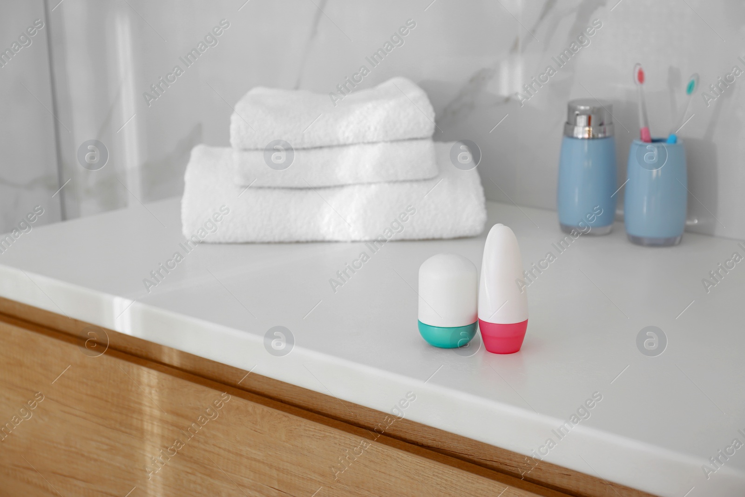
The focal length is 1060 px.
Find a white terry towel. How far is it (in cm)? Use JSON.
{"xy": [328, 205], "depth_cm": 114.8}
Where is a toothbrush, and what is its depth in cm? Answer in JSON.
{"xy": [641, 104], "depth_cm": 111.8}
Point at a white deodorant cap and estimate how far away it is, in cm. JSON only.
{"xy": [501, 279], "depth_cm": 85.8}
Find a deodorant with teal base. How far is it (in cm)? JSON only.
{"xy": [448, 300], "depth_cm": 87.0}
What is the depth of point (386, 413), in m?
0.87
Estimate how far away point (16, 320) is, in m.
1.08
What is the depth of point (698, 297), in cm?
98.9
